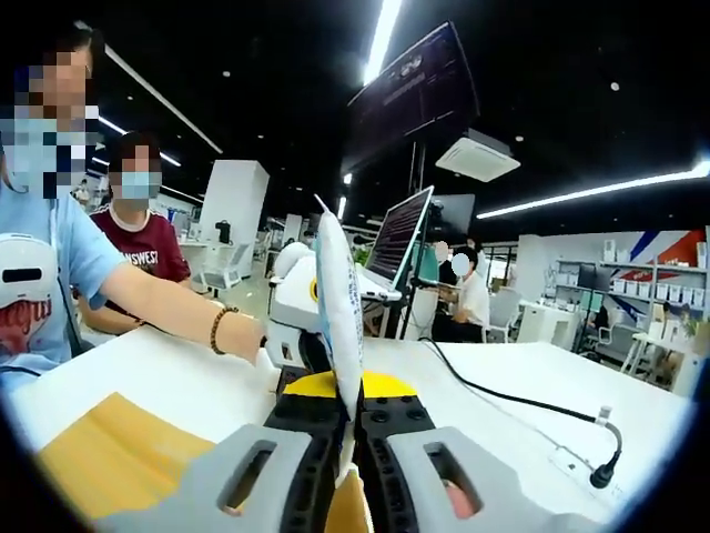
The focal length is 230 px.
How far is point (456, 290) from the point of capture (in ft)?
6.40

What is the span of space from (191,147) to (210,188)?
3.325ft

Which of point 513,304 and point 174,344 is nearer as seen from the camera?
point 174,344

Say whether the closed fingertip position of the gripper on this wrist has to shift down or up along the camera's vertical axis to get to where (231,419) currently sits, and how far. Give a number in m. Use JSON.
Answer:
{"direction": "down", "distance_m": 0.095}

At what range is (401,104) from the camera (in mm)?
510

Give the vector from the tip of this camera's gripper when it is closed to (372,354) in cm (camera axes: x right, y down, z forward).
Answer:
(2.8, 11.6, 30.1)

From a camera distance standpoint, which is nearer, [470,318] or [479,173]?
[470,318]

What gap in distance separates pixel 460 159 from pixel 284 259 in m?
3.16

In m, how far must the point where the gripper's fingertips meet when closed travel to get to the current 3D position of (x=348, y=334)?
0.06

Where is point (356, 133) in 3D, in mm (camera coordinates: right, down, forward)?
(16, -466, 730)

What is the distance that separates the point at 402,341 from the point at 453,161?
9.860 feet

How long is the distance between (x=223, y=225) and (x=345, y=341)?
432.5 centimetres

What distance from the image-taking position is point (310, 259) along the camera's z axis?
20.1 centimetres

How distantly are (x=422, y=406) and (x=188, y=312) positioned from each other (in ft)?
0.99

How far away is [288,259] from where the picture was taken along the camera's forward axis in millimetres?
211

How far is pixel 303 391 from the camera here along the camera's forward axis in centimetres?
8.4

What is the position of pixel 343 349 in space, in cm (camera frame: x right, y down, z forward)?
(-0.3, 2.9, 7.8)

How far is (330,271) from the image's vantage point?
7.8 centimetres

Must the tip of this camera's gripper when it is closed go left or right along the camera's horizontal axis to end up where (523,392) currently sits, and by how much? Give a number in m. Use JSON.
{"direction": "right", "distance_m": 0.295}

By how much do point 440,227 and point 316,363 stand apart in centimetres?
176.7

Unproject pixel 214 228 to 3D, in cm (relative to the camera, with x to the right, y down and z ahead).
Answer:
(-257.2, -71.3, 380.9)

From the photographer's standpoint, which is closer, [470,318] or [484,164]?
[470,318]

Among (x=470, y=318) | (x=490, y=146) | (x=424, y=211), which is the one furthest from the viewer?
(x=490, y=146)

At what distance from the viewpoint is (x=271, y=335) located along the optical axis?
168 millimetres

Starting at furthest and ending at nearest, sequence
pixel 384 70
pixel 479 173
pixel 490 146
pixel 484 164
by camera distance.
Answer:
1. pixel 479 173
2. pixel 484 164
3. pixel 490 146
4. pixel 384 70

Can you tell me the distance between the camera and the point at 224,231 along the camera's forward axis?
3.69 meters

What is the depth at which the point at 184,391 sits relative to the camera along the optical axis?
0.18m
